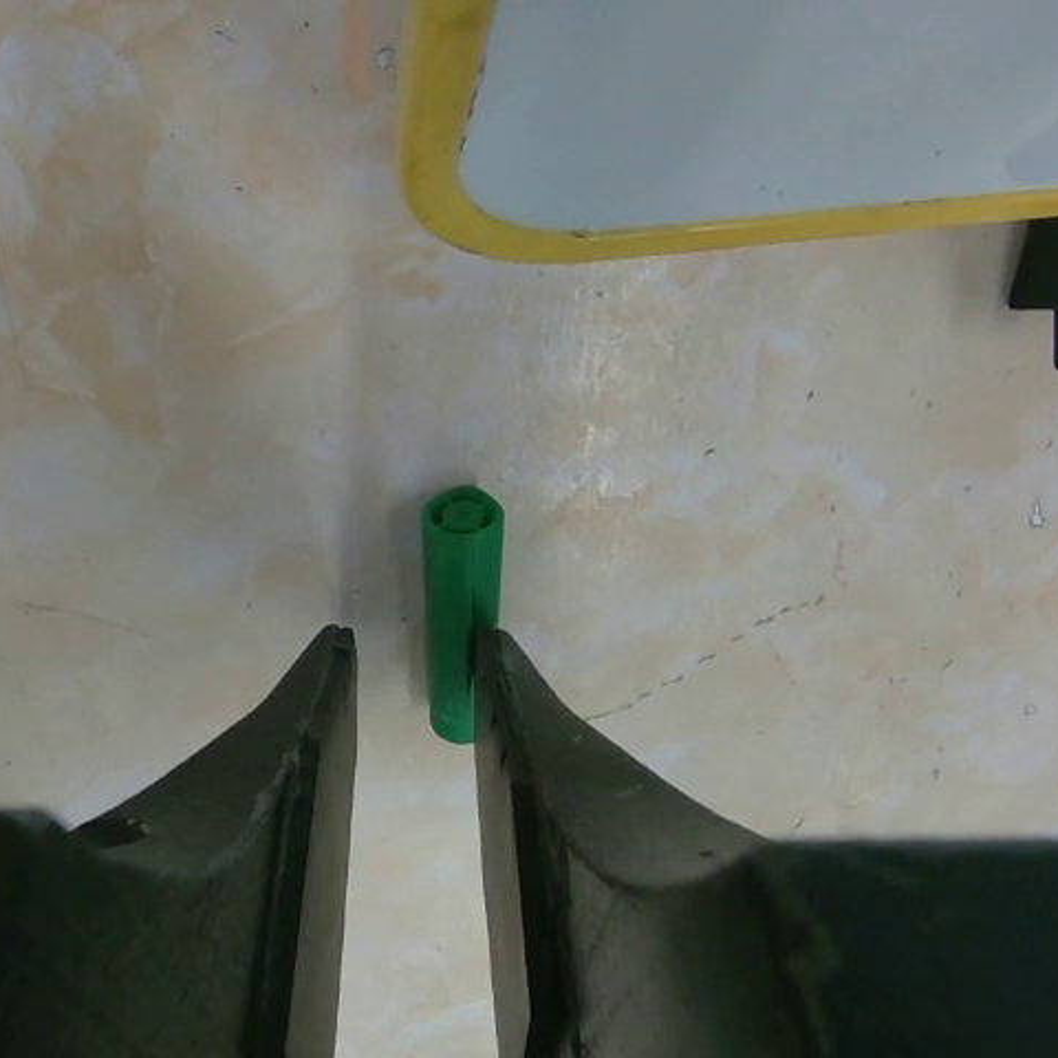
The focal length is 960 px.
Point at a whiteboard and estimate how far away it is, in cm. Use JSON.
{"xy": [668, 111], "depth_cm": 8.9}
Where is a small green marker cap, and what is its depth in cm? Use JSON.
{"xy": [459, 519], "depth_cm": 14.3}
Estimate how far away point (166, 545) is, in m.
0.146
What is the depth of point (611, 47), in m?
0.079
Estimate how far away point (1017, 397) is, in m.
0.161
